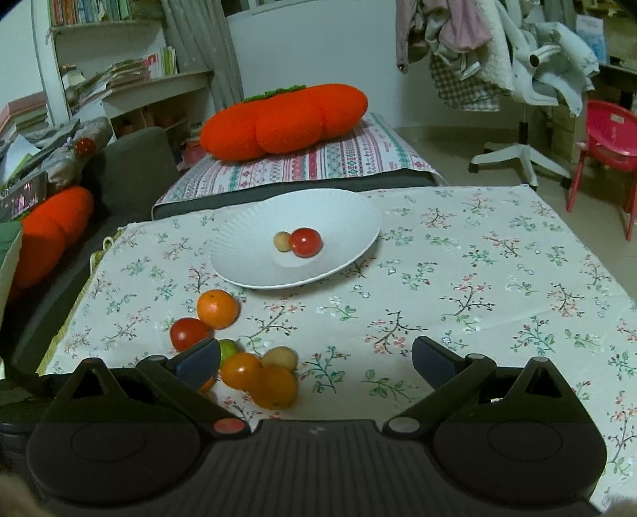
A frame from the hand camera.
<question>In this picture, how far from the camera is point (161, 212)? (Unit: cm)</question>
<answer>52.2 centimeters</answer>
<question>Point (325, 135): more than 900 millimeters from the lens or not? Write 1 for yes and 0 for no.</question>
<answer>0</answer>
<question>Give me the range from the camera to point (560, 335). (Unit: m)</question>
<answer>0.204 meters</answer>
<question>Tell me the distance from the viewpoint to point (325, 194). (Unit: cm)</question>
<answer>41.7 centimeters</answer>
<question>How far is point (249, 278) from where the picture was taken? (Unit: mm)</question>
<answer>317 millimeters</answer>
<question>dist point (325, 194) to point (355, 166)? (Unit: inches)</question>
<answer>4.4 inches</answer>
